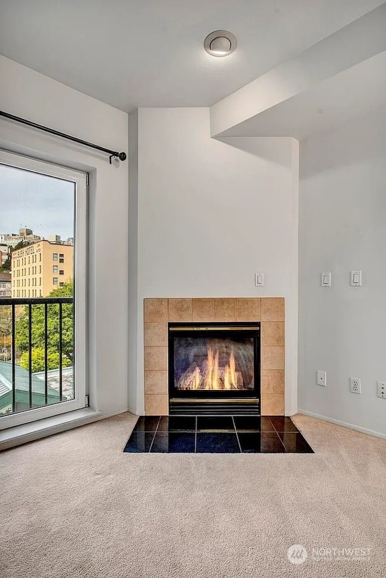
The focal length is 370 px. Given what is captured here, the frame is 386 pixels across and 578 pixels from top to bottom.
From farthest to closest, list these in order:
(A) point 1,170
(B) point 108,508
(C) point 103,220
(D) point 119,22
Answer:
(C) point 103,220 > (A) point 1,170 > (D) point 119,22 > (B) point 108,508

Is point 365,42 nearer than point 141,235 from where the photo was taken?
Yes

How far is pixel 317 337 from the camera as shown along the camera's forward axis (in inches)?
121

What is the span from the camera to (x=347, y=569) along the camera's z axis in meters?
1.43

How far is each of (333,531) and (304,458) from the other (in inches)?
27.4

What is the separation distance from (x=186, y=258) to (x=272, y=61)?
1.56m

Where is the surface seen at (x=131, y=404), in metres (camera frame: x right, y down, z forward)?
(-0.53, 1.00, 3.20)

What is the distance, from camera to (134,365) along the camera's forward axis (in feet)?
10.5

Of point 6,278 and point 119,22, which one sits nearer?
point 119,22

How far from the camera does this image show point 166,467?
2.22 metres

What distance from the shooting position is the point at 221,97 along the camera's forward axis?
9.80ft

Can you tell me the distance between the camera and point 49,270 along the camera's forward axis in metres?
2.88

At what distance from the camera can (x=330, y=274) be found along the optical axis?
9.74ft

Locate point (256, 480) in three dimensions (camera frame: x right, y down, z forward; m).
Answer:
(0.36, 1.08, 2.07)

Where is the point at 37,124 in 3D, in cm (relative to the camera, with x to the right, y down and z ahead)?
(-109, -116, 259)

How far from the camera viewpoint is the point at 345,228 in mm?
2861

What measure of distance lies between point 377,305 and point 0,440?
2.76 m

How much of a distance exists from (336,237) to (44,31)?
2.43 metres

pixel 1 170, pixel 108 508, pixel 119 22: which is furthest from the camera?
pixel 1 170

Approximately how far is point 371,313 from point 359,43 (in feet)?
5.70

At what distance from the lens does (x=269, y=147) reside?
3.15 m

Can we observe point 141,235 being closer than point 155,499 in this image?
No

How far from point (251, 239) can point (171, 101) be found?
132 cm
